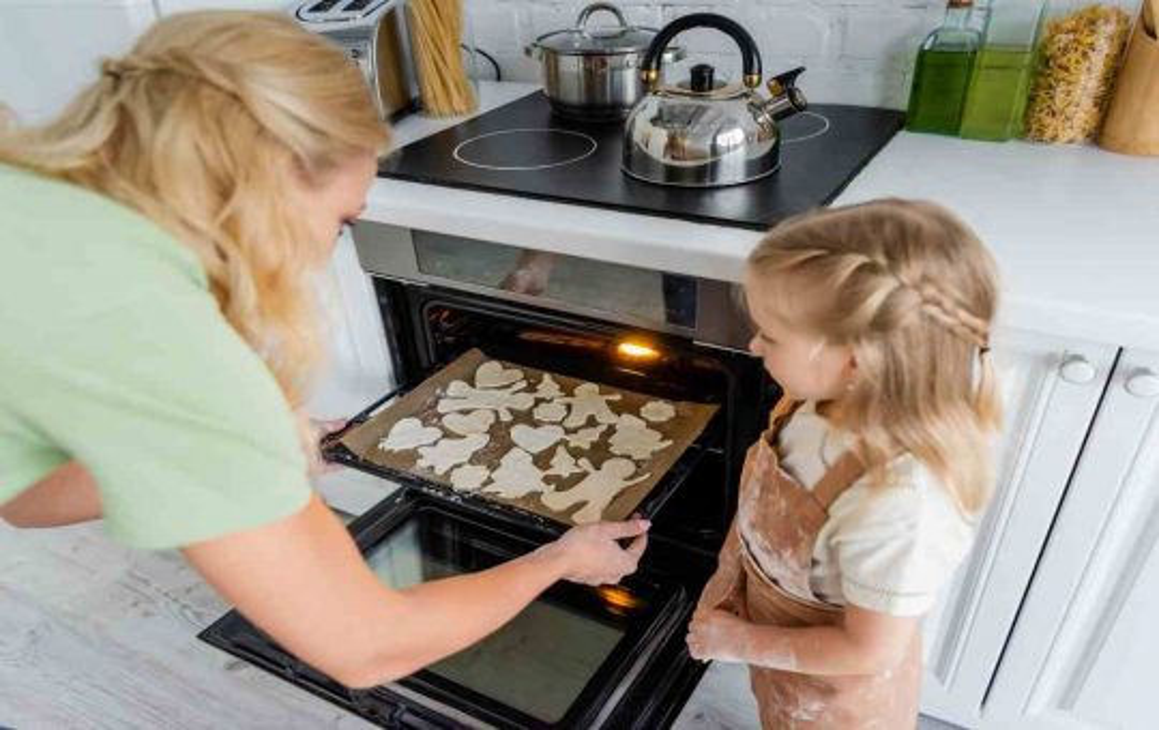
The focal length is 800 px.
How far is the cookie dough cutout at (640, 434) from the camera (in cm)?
129.0
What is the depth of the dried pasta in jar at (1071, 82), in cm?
120.0
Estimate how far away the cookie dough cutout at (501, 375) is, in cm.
147.0
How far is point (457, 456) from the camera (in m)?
1.31
